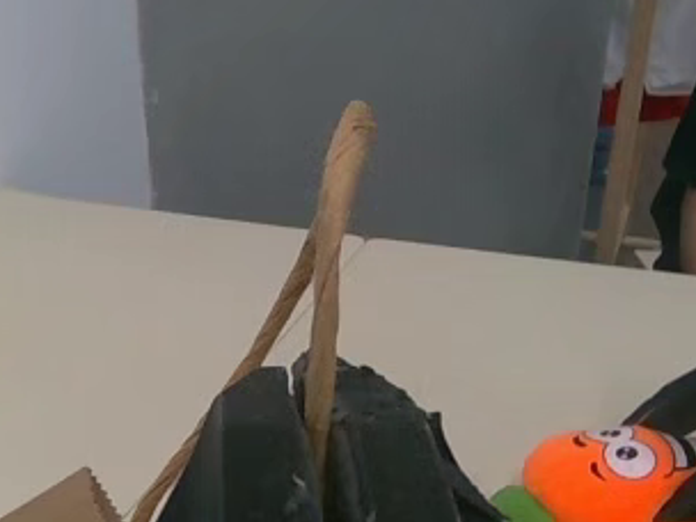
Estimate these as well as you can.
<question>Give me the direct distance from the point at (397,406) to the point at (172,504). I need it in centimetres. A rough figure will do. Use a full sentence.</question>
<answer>The 3D distance between the point at (397,406) and the point at (172,504) comes to 2 centimetres.</answer>
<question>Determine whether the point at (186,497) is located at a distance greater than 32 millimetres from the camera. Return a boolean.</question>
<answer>true</answer>
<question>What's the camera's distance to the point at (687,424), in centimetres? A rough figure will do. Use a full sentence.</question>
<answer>The depth of the point at (687,424) is 42 centimetres.</answer>
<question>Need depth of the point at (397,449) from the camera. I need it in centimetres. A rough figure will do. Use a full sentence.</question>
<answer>The point at (397,449) sits 7 centimetres from the camera.</answer>
